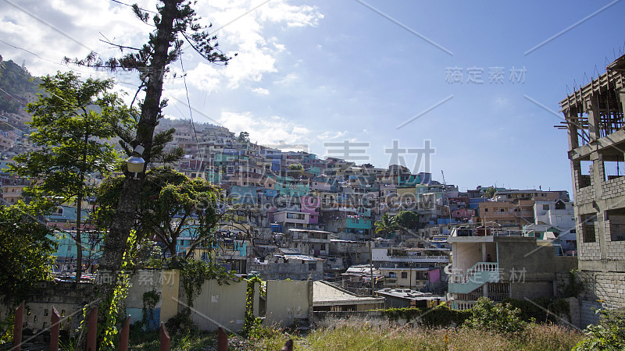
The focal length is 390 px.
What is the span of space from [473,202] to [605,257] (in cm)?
4571

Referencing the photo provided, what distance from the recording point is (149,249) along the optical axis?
15.8 meters

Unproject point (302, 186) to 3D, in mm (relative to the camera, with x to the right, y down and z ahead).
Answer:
(-1486, 1724, 59844)

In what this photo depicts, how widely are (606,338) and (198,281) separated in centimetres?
1094

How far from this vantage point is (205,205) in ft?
46.7

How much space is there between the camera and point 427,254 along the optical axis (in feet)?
121

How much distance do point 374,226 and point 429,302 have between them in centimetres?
3647

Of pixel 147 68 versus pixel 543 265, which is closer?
pixel 147 68

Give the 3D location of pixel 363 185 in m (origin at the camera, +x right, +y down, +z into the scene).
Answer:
(9.23, 1.76, 70.94)

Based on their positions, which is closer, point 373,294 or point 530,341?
point 530,341

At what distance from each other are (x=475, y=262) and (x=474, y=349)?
1281 cm

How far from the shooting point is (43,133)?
1111cm

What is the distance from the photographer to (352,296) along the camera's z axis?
18.4 metres

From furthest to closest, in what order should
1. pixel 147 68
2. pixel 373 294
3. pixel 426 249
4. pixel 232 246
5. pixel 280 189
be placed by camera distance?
pixel 280 189
pixel 426 249
pixel 232 246
pixel 373 294
pixel 147 68

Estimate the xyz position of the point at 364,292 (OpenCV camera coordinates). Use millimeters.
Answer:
(3430, 7710, 25953)

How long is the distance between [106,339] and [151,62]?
562cm

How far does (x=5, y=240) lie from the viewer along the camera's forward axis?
9328 millimetres

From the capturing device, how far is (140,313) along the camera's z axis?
12148mm

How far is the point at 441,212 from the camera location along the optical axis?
5428cm

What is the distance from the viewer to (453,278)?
779 inches

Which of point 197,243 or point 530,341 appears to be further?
point 197,243

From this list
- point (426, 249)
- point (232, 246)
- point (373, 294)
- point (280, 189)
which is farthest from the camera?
point (280, 189)

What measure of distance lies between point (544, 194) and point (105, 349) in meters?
56.1
